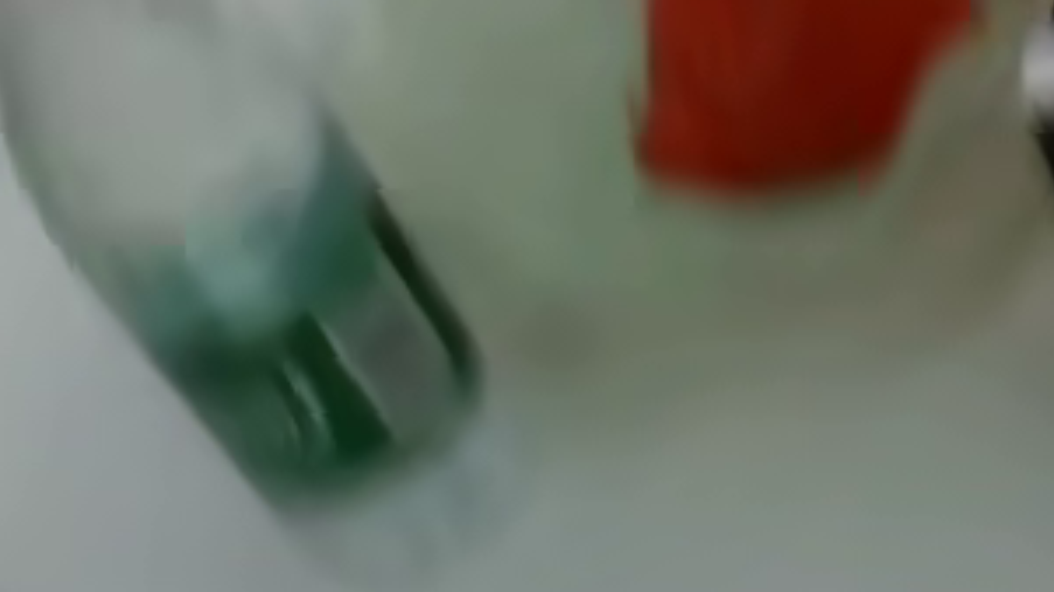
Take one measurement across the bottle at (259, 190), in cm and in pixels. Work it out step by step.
Actual size: about 5.5 cm
Edges: (106, 300), (342, 131)
Size in the image = sqrt((342 - 106)^2 + (300 - 131)^2) = 290 px
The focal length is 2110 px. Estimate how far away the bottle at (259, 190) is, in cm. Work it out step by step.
Depth = focal length * actual size / size in the image = 2110 * 5.5 / 290 = 40.0 cm
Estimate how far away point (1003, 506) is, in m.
0.39
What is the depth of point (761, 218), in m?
0.47
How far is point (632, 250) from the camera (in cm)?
48.2
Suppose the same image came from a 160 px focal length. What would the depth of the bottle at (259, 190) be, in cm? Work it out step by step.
Depth = focal length * actual size / size in the image = 160 * 5.5 / 290 = 3.0 cm
